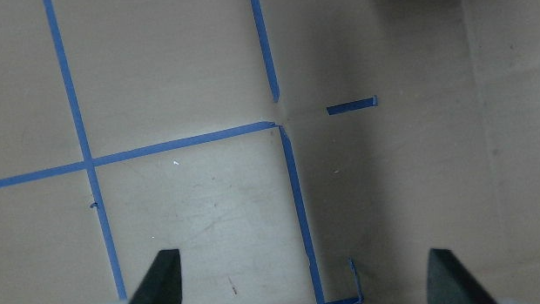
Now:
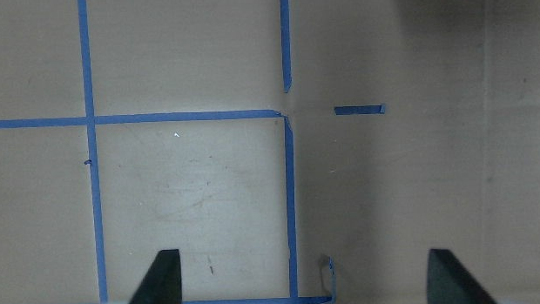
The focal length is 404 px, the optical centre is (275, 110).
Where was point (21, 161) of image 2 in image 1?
[28, 216]
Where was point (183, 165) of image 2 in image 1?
[187, 192]
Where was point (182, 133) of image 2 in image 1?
[181, 160]
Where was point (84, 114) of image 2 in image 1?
[81, 159]
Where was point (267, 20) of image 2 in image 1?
[244, 34]
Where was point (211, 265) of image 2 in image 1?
[233, 285]
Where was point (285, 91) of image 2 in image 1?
[275, 101]
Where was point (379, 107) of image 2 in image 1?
[371, 100]
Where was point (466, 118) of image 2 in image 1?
[459, 94]
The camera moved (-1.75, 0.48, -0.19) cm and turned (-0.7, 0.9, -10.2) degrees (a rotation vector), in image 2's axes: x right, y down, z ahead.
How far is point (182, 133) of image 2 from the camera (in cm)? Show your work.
Match in image 1: (181, 160)
Lens distortion: small
With the camera's turn undone = (181, 160) rotated by (0.7, -0.9, 10.2) degrees = (167, 137)
Disparity in x = 167 - 182 = -15 px
Pixels from centre = 167 - 275 = -108 px
Depth = (focal length * move right - pixels from centre * move ahead) / disparity = (404 * (-1.75) - (-108) * (-0.19)) / (-15) = (-707 - 20.52) / (-15) = -727.52 / (-15) = 48.5 cm
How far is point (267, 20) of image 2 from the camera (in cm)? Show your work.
Match in image 1: (244, 34)
Lens distortion: small
With the camera's turn undone = (244, 34) rotated by (0.7, -0.9, 10.2) degrees = (252, 24)
Disparity in x = 252 - 267 = -15 px
Pixels from centre = 252 - 275 = -23 px
Depth = (focal length * move right - pixels from centre * move ahead) / disparity = (404 * (-1.75) - (-23) * (-0.19)) / (-15) = (-707 - 4.37) / (-15) = -711.37 / (-15) = 47.4 cm
